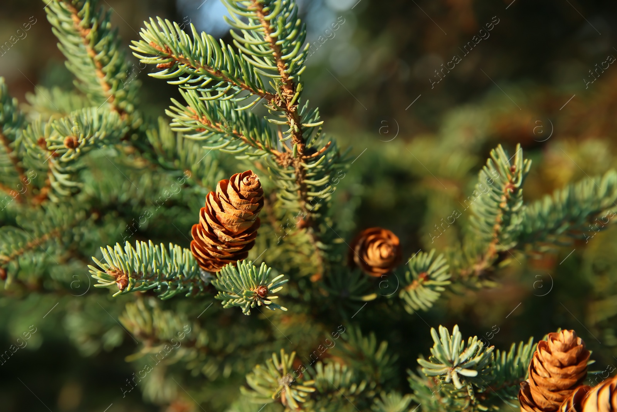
At its longest, the fir branch @ <195, 60> measures roughly 4.7 cm.
The fir branch @ <195, 60> is roughly 1.9 cm across.
Physically, the upright pine cone @ <228, 222> is about 3.7 cm in length.
The breadth of the upright pine cone @ <228, 222> is about 2.1 cm.
